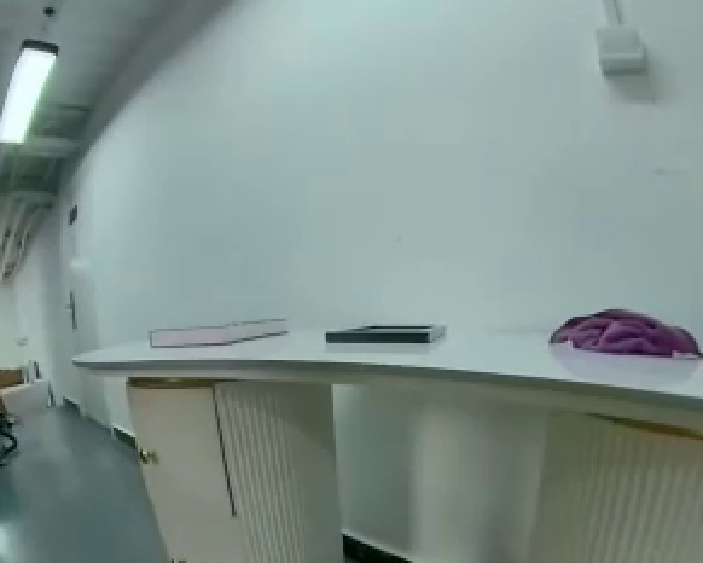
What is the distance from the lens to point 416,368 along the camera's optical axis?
0.291m

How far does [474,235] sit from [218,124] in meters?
1.124

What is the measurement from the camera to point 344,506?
3.213 feet

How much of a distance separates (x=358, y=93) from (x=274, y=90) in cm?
36.8

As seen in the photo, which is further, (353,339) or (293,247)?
(293,247)

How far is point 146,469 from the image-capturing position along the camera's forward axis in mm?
530

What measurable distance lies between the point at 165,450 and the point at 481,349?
0.500 meters

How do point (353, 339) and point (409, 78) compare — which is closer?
point (353, 339)

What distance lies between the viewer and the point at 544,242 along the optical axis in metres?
0.688

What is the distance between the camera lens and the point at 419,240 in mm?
861

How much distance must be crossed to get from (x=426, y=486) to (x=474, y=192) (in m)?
0.716

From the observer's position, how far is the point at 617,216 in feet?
1.994

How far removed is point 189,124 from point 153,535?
1.721m

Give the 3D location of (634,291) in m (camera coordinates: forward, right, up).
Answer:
(0.575, 0.511, 0.014)

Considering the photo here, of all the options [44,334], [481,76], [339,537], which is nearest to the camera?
[339,537]

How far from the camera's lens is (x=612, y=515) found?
0.767 ft

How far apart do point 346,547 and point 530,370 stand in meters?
1.059

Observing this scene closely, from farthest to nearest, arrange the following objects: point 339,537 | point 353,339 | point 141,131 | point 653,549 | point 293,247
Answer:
point 141,131 → point 293,247 → point 339,537 → point 353,339 → point 653,549

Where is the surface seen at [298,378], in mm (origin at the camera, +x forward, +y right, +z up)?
(360, -55, -95)

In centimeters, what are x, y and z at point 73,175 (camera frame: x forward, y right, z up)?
(298.5, -241.9, 108.1)

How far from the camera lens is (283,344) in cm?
53.8

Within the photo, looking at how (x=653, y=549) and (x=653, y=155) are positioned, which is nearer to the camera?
(x=653, y=549)

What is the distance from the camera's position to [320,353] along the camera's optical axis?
392 millimetres
